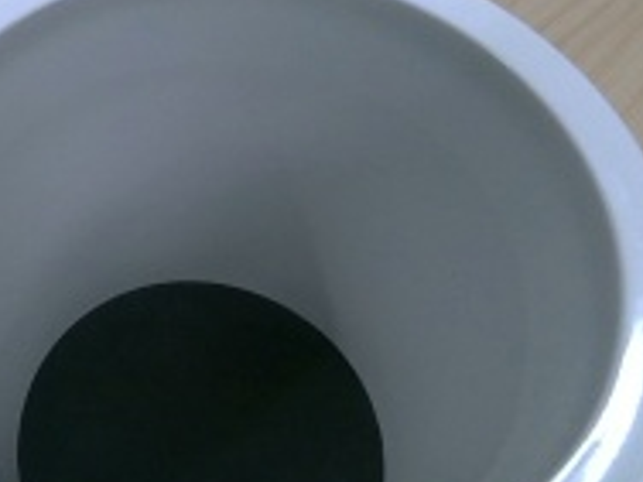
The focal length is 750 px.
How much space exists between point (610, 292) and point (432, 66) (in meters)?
0.033

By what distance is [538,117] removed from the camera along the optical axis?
0.089m

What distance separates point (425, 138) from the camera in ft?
0.328

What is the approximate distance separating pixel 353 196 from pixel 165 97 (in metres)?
0.031

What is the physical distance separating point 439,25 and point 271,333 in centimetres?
6.6

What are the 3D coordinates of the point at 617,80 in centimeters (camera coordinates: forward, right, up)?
(24.0, 8.5, 4.7)

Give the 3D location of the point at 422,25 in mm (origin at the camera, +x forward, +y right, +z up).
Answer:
(92, 11, 25)

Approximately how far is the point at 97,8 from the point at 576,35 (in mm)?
197

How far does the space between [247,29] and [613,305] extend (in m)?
0.052

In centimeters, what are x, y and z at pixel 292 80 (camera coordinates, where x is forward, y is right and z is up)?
(9.9, -0.4, 2.1)

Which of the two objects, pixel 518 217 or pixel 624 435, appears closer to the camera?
pixel 624 435

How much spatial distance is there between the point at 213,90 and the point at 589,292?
51 mm

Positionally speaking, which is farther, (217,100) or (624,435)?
(217,100)

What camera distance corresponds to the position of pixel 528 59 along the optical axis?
3.59 inches

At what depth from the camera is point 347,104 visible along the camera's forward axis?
0.331ft

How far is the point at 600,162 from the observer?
0.087m

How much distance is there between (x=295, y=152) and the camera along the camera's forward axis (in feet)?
0.355

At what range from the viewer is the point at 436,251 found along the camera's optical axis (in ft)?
0.344

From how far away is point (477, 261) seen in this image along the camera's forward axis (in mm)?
100

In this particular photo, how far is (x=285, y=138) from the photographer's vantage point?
0.106 metres
